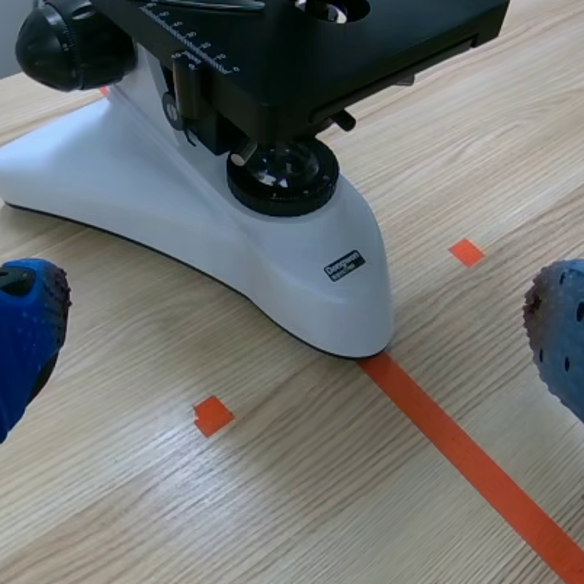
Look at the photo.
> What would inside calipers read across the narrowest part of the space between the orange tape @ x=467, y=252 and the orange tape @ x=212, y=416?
Approx. 7.7 inches.
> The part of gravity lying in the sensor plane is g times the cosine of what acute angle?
Approx. 52 deg.
